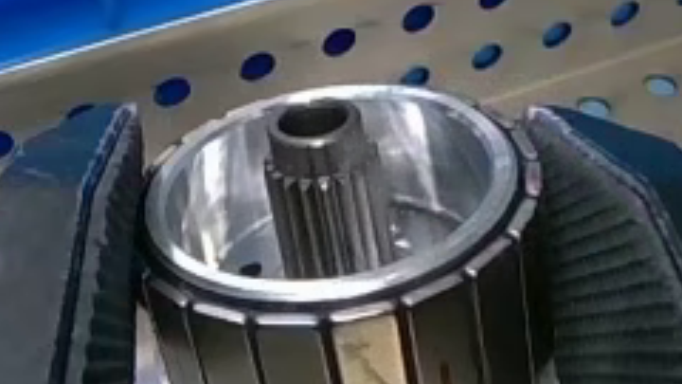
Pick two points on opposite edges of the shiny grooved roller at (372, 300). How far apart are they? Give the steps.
Actual size ≈ 2.9 cm
Endpoints: (154, 312), (540, 292)
Apparent size = √((540 - 154)² + (312 - 292)²) = 387 px
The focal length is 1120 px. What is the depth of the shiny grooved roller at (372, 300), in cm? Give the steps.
Depth = focal length · actual size / apparent size = 1120 · 2.9 / 387 = 8.4 cm
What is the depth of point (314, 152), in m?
0.082
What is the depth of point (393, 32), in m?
0.195
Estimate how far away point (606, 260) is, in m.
0.077
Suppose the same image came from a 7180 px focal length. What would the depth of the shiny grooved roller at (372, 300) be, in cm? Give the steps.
Depth = focal length · actual size / apparent size = 7180 · 2.9 / 387 = 53.8 cm
